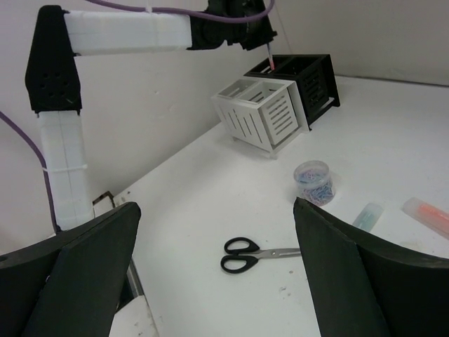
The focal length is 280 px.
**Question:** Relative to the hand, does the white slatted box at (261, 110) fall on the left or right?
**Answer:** Right.

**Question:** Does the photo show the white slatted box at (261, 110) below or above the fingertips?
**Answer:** Above.

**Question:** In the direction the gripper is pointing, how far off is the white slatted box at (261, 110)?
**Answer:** Roughly 35.8 centimeters.

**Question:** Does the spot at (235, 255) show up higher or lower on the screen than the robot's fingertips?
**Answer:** Lower.

